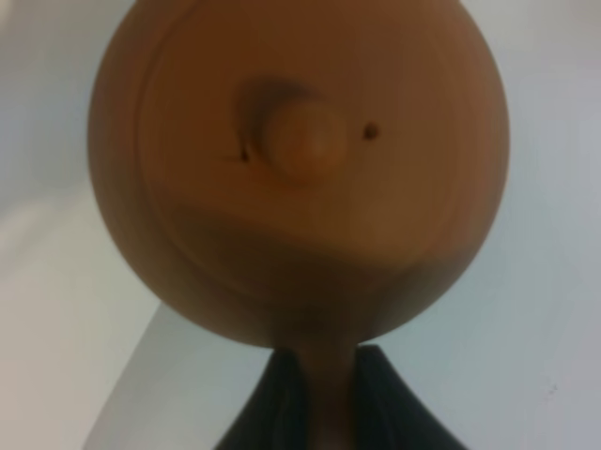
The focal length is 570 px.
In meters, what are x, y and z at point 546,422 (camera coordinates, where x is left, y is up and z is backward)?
(-0.137, -0.110, -0.325)

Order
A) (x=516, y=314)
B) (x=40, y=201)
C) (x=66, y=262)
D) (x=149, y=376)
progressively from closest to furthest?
(x=40, y=201)
(x=66, y=262)
(x=516, y=314)
(x=149, y=376)

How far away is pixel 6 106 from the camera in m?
0.18

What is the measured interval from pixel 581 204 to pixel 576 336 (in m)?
0.07

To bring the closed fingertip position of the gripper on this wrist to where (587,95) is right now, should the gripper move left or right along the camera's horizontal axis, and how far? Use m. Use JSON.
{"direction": "right", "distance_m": 0.123}

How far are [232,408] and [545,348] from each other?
0.19m

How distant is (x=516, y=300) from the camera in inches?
12.01

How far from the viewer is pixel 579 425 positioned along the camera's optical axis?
12.58 inches

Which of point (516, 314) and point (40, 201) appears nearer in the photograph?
point (40, 201)

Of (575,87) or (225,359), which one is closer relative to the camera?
(575,87)

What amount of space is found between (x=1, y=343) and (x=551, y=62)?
0.26m

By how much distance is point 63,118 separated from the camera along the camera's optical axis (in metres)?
0.20

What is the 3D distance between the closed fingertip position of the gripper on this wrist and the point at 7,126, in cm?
12.8

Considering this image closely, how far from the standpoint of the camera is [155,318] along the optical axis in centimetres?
36.1

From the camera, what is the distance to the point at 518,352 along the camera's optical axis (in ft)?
1.04

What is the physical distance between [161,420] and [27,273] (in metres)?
0.18

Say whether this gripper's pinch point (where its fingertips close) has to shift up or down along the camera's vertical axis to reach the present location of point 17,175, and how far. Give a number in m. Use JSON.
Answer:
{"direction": "up", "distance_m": 0.047}

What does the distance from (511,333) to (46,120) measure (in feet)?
0.82

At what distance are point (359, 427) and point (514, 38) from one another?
20.4 centimetres

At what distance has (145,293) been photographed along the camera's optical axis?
1.092ft

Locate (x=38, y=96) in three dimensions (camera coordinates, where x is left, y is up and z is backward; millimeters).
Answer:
(84, 42, -184)

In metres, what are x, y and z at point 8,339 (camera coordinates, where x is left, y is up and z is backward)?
(0.125, -0.048, -0.245)

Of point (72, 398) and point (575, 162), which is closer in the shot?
point (575, 162)

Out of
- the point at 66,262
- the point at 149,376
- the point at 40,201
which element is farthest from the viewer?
the point at 149,376

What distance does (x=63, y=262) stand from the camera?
247mm

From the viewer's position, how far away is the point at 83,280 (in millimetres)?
269

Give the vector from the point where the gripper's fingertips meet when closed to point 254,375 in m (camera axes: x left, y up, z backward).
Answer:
(0.032, -0.061, -0.229)
